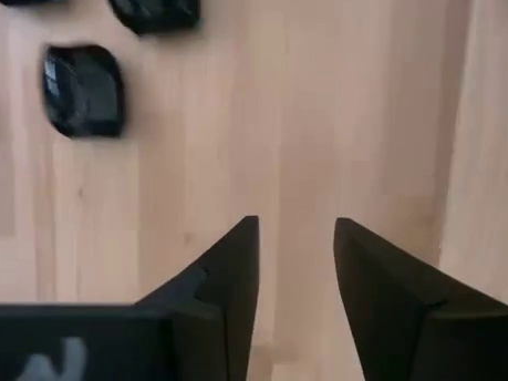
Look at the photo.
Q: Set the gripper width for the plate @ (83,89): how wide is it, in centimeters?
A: About 7.5 cm.
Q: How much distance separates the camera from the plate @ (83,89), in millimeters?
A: About 331 mm.
